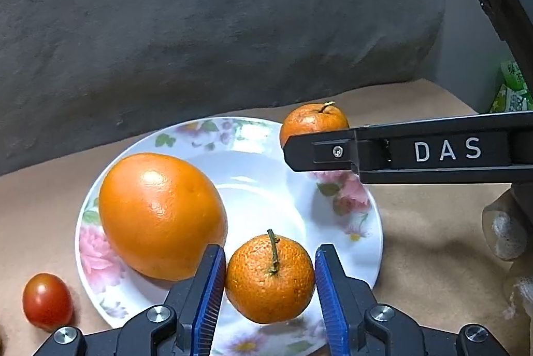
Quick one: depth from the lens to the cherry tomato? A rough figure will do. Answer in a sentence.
The cherry tomato is at a depth of 0.13 m.
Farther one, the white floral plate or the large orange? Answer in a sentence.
In terms of distance to the camera, between the white floral plate and the large orange the larger belongs to the white floral plate.
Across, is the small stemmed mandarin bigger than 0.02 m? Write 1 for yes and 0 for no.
1
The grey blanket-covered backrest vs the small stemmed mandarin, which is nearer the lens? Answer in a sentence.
Between the grey blanket-covered backrest and the small stemmed mandarin, the lens is nearest to the small stemmed mandarin.
